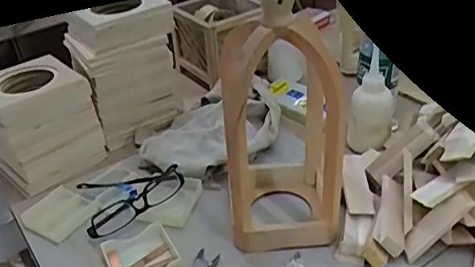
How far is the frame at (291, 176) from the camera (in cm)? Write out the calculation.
Opposite edges: (277, 29), (296, 247)
True size ≈ 24.5 cm
Apparent size = √((296 - 277)² + (247 - 29)²) = 219 px
Focal length ≈ 510 px
Depth = focal length × true size / apparent size = 510 × 24.5 / 219 = 57.1 cm
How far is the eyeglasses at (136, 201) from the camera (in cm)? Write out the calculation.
Opposite edges: (76, 187), (178, 166)
True size ≈ 13.4 cm
Apparent size = √((178 - 76)² + (187 - 166)²) = 104 px
Depth = focal length × true size / apparent size = 510 × 13.4 / 104 = 65.7 cm
